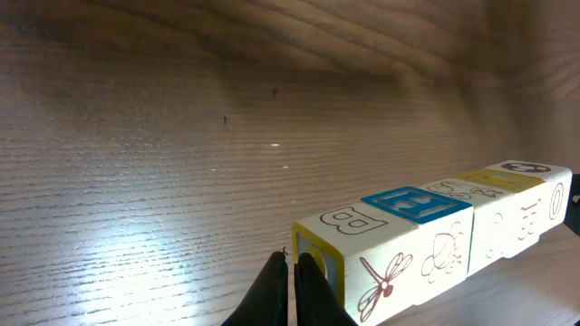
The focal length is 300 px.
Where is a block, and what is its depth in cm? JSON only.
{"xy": [490, 199], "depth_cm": 12.2}
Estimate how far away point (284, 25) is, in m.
0.191
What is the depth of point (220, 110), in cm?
18.0
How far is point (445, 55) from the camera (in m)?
0.274
